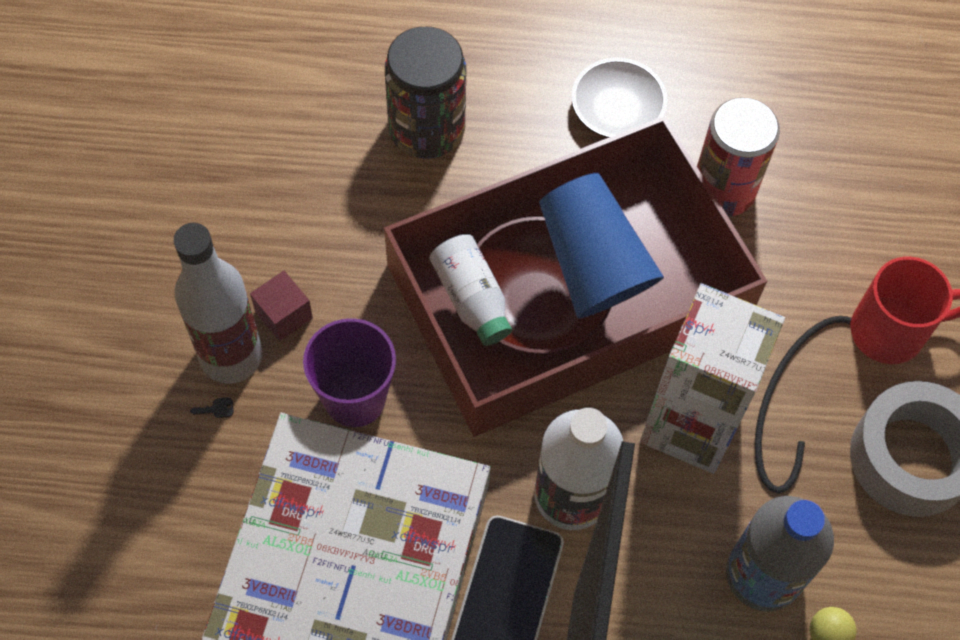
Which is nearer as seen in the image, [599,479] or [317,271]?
[599,479]

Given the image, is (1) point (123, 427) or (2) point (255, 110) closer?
(1) point (123, 427)

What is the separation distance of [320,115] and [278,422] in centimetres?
36.5

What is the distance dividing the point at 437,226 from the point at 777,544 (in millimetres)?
450

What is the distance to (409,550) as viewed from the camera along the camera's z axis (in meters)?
1.237

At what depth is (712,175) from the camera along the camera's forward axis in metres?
1.389

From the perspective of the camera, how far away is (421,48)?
4.508 feet

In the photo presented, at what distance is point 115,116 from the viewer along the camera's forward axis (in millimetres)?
1482

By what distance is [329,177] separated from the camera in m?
1.457

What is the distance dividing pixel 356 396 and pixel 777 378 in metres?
0.399

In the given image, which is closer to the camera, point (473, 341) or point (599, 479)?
point (599, 479)

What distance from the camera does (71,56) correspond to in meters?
1.513

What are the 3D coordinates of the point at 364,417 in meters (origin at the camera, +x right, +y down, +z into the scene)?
(-0.106, 0.089, 1.313)

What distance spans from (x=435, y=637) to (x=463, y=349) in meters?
0.293

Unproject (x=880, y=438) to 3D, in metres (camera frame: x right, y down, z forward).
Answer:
(0.361, 0.107, 1.297)

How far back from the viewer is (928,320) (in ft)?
4.518

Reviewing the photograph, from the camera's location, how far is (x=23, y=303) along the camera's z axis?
138.9cm
